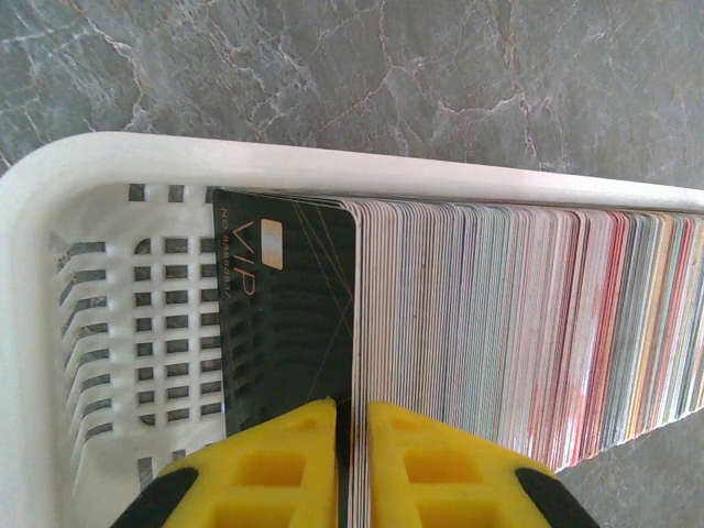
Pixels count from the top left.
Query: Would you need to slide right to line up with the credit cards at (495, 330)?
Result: yes
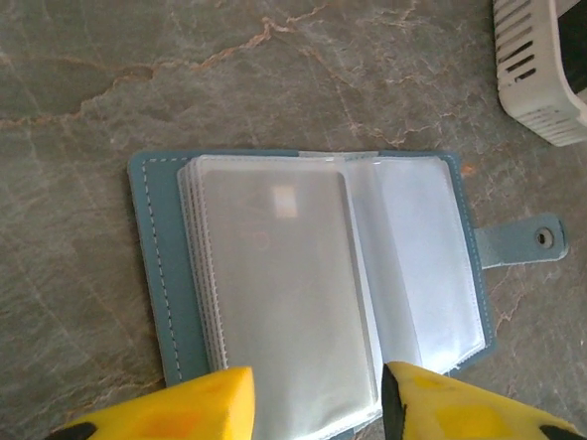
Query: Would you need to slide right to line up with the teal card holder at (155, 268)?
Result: no
